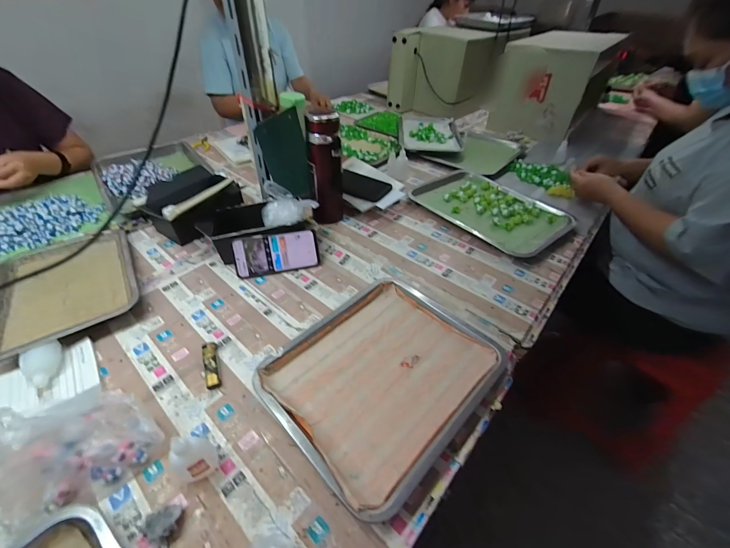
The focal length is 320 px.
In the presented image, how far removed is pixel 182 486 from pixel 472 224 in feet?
2.256

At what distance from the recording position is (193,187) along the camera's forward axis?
0.716m

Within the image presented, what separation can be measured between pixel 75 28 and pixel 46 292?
166.4cm

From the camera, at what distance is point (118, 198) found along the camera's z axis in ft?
2.557

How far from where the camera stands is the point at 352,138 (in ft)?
3.529

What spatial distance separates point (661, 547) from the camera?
31.71 inches

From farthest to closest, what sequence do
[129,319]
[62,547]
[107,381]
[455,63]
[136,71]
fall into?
[136,71] > [455,63] > [129,319] > [107,381] > [62,547]

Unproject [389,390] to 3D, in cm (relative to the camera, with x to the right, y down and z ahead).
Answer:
(3.6, 17.0, 46.3)

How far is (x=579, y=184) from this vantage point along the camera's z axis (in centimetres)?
74.6

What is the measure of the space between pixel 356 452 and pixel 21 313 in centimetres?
59.3

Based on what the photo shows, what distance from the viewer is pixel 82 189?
0.829 meters

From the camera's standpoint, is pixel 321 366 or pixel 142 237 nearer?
pixel 321 366

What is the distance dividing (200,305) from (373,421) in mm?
364

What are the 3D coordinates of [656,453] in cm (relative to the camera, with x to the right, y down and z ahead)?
(88.6, 54.6, 96.8)

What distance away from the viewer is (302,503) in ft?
1.187

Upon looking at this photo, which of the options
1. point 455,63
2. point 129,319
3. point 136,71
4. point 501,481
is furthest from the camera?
point 136,71

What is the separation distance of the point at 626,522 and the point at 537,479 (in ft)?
0.752

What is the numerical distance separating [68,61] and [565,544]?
8.762 ft

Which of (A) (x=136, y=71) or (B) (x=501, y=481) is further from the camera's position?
(A) (x=136, y=71)

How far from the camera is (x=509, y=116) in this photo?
43.29 inches

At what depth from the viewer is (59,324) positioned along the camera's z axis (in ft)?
1.677

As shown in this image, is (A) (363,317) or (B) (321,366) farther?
(A) (363,317)

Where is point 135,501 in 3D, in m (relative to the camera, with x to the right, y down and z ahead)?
(-0.257, 0.254, 0.356)
